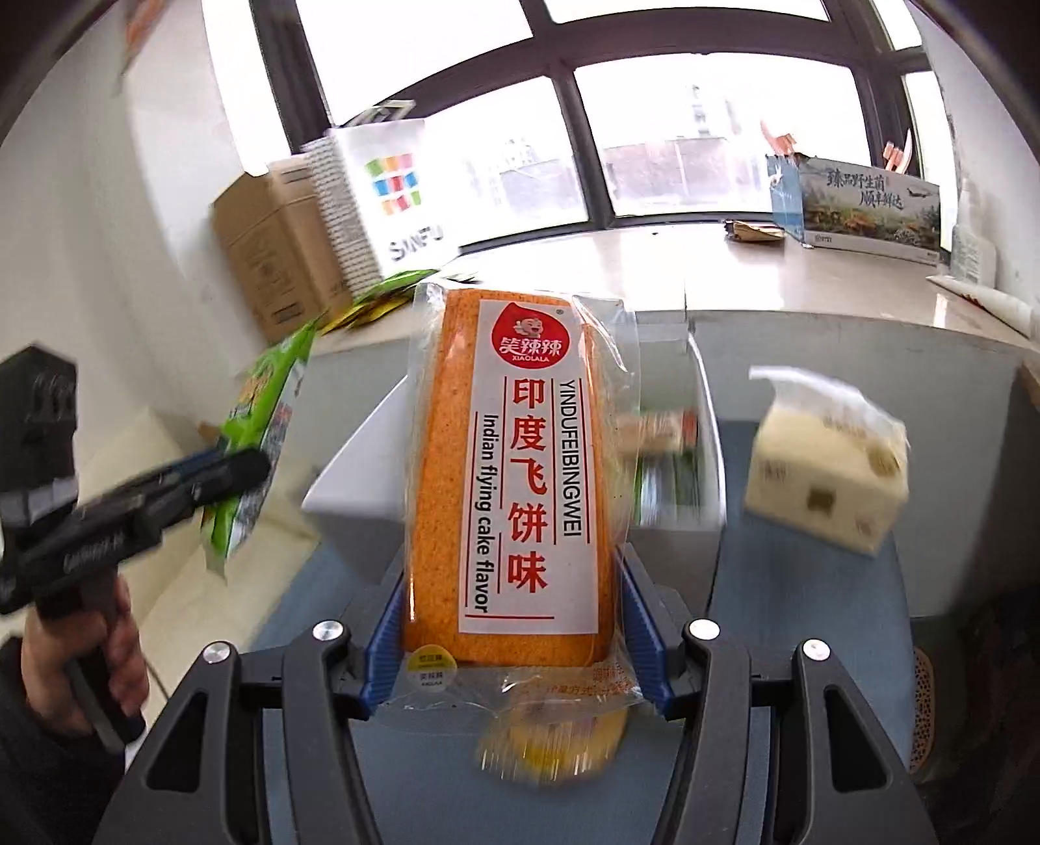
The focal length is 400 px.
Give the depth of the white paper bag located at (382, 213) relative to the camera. Approx. 0.697 m.
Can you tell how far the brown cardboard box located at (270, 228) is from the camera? Approx. 0.597 m.
